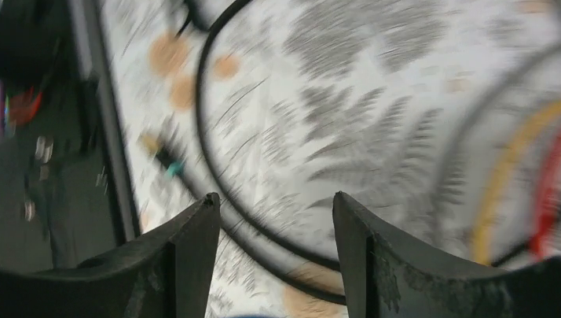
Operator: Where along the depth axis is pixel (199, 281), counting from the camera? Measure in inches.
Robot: 4.4 in.
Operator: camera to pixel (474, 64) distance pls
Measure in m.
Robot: 0.212 m.
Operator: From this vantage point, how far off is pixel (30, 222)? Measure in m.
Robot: 0.285 m.
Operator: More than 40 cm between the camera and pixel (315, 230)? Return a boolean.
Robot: False
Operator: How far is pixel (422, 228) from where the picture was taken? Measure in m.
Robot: 0.204 m.
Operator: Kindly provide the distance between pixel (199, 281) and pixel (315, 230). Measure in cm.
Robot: 11.9 cm.
